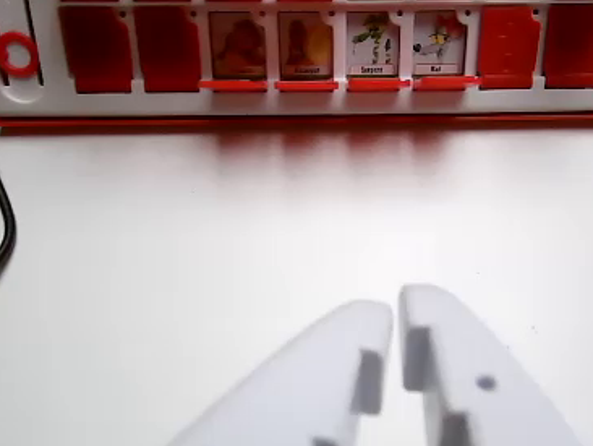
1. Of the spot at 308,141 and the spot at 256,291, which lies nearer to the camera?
The spot at 256,291
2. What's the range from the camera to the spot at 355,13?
26.2 cm
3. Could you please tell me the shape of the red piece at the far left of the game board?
A round ring
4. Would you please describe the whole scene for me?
A red and white game board with a row of flip-up frames runs along the top of the view, with four picture cards showing and the other visible frames plain red. Below it is a mostly empty white surface with soft red reflections near the board and a piece of black cable at the left edge. The pale, blurry fingers of a gripper reach in from the bottom.
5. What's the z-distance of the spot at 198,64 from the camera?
26.7 cm
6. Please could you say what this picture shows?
It shows a gripper's pale fingers over a white surface, facing a red and white game board that holds small picture cards.
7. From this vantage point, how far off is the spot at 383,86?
25.8 cm
